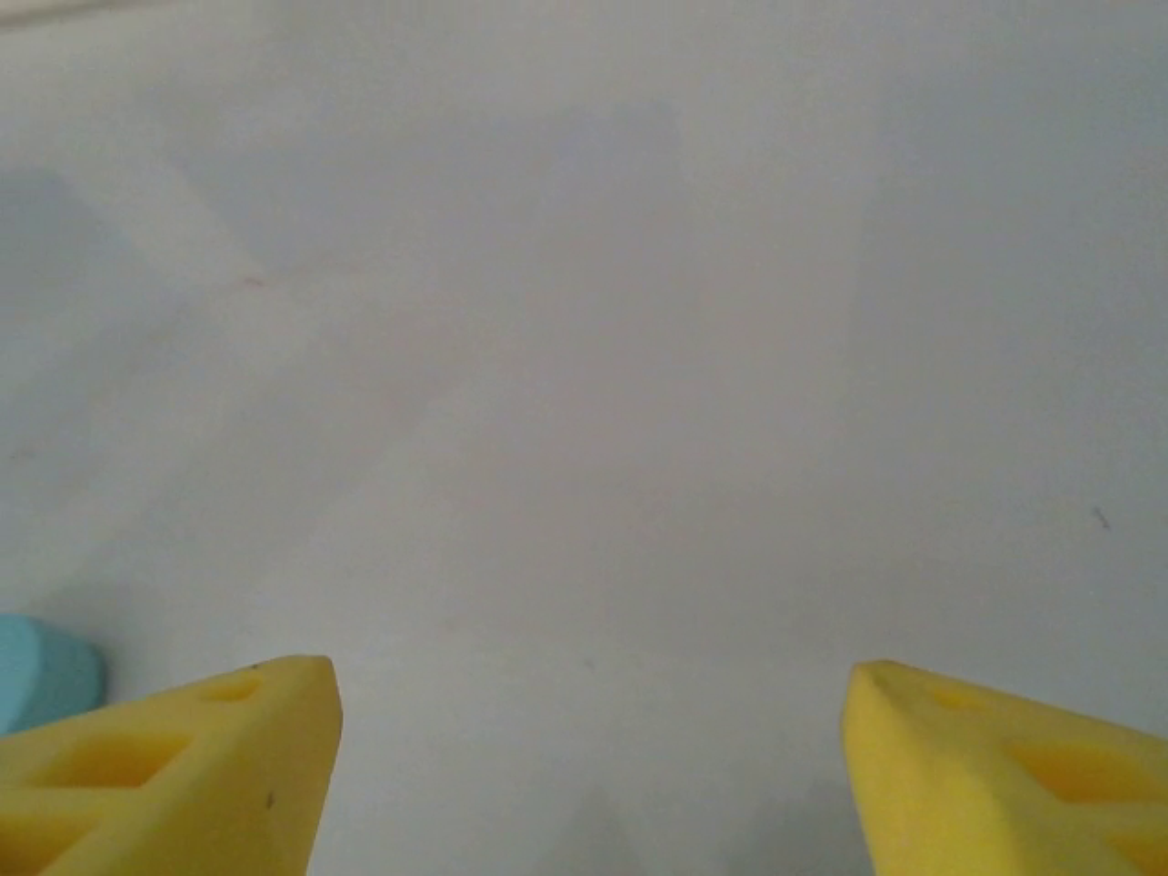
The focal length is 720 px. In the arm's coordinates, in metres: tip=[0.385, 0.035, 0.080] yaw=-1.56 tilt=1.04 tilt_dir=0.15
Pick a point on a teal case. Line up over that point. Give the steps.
Teal case: at (37, 670)
Spot straight below the gripper: (658, 763)
Gap right in the picture ≈ -0.153 m
Gap up in the picture ≈ 0.022 m
Picture right, in the arm's axes = (cos(yaw), sin(yaw)) = (cos(-1.56), sin(-1.56)) = (0.011, -1.000)
Picture up, in the arm's axes = (-sin(yaw), cos(yaw)) = (1.000, 0.011)
Move = gap right × picture right + gap up × picture up = -0.153 × (0.011, -1.000) + 0.022 × (1.000, 0.011) = (0.020, 0.153) m
New position = tip + move = (0.385, 0.035) + (0.020, 0.153) = (0.405, 0.188) m
Distance to move = √(0.020² + 0.153²) = 0.154 m
Lined up before the move (within 0.02 m)? 0.154 ≥ 0.02, so no
